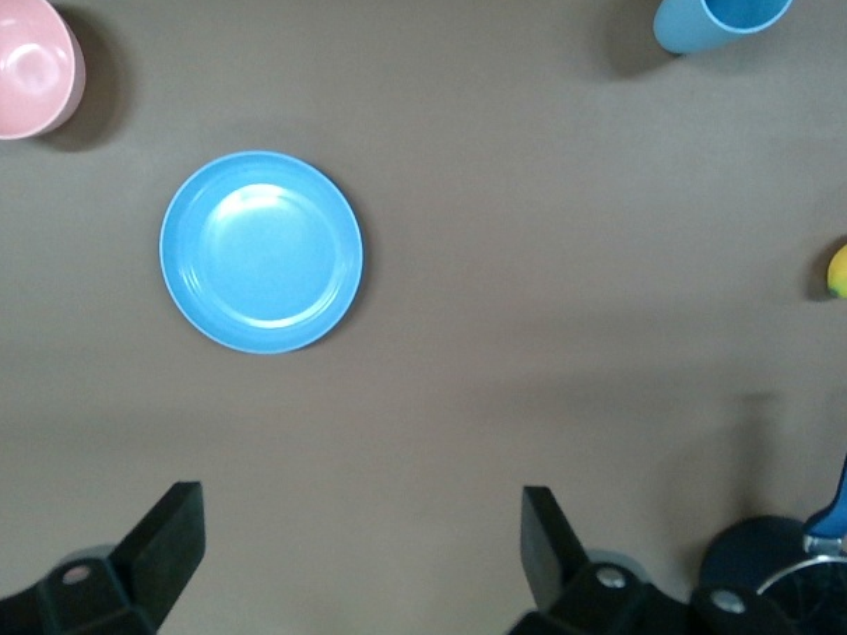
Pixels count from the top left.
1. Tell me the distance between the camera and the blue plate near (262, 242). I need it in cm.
around 54.3 centimeters
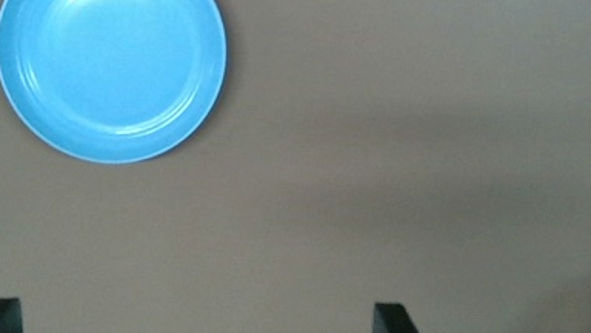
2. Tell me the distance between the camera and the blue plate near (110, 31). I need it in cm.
around 52.9 centimeters
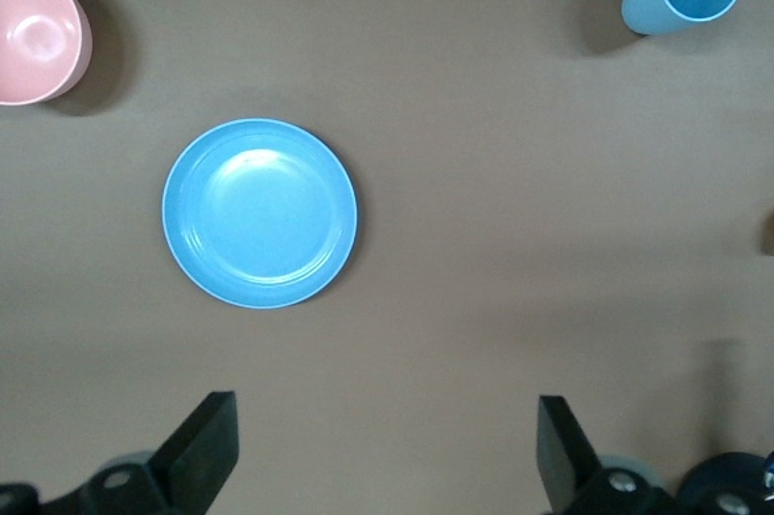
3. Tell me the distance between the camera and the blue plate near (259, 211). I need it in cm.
around 54.2 centimeters
